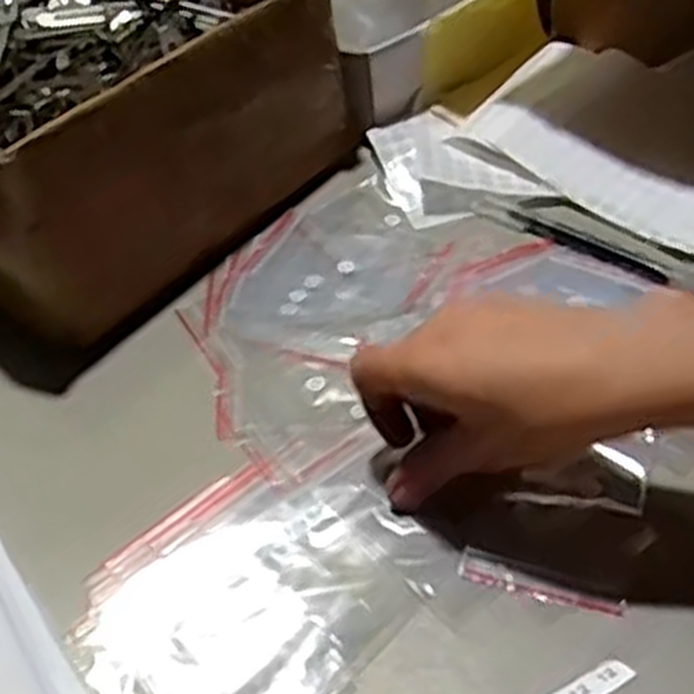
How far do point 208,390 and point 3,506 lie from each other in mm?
114

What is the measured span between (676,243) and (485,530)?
0.20m

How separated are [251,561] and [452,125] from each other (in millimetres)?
342

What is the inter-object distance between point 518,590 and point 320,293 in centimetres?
21.5

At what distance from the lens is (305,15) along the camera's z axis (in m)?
0.59

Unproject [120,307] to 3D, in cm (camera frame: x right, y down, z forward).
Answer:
(-12.4, -2.2, 55.4)

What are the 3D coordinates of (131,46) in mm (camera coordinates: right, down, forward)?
(-138, -193, 640)

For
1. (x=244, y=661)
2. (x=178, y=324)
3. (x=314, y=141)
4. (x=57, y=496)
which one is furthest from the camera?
(x=314, y=141)

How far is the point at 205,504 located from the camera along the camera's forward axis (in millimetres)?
467

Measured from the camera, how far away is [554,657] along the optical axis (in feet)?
1.30

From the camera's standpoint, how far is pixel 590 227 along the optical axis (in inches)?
22.69

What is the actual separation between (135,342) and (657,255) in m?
0.29

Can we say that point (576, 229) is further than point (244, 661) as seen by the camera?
Yes

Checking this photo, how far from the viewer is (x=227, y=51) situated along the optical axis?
55.6cm

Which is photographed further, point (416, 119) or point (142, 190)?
point (416, 119)

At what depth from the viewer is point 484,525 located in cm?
48.8

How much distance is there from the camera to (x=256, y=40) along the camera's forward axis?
573mm

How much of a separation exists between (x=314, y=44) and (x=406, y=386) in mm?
283

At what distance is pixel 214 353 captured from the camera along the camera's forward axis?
54.6 cm

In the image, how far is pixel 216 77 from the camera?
0.55m

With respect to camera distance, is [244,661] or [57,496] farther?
[57,496]

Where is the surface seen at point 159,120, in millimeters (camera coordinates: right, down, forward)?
(-99, -119, 527)

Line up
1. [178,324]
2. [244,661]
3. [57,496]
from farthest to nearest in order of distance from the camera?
[178,324] > [57,496] > [244,661]
